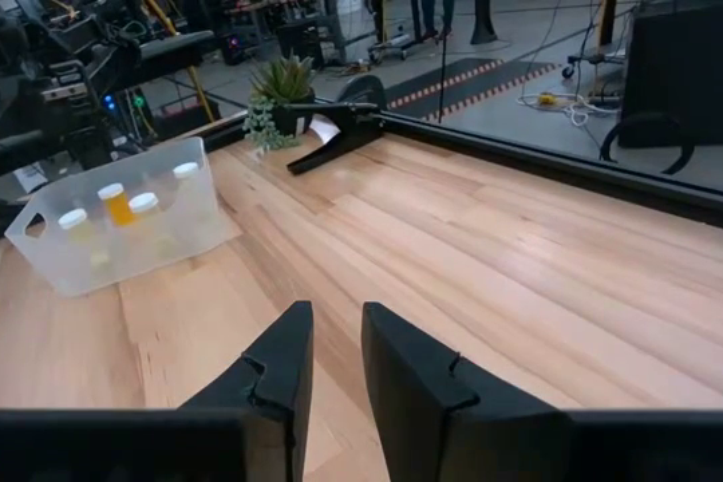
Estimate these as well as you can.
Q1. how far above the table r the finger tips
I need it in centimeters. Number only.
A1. 14.2

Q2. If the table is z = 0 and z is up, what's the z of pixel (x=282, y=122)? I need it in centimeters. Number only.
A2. 3.4

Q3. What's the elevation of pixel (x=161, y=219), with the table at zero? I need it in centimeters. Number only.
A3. 5.0

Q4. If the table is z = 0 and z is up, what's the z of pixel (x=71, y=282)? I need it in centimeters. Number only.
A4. 1.7

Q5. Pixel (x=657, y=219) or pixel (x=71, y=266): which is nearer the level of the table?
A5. pixel (x=657, y=219)

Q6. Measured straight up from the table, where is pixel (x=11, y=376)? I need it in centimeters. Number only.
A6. 0.0

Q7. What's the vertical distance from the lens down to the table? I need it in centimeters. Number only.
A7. 21.6

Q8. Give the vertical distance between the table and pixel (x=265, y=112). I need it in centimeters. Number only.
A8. 5.3

